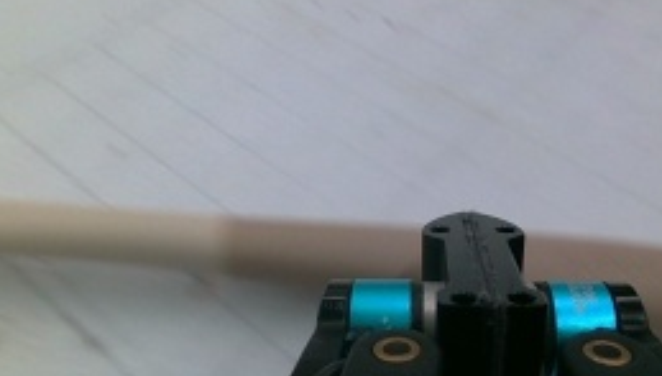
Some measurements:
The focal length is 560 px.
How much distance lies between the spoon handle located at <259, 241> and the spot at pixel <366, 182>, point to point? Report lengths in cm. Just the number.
4

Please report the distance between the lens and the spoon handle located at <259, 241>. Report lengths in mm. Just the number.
132

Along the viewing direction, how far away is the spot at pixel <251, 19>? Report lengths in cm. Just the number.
21

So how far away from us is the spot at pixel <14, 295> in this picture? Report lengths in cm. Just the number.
14

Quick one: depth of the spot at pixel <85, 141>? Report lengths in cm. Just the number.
18

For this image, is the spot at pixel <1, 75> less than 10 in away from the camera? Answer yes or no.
Yes

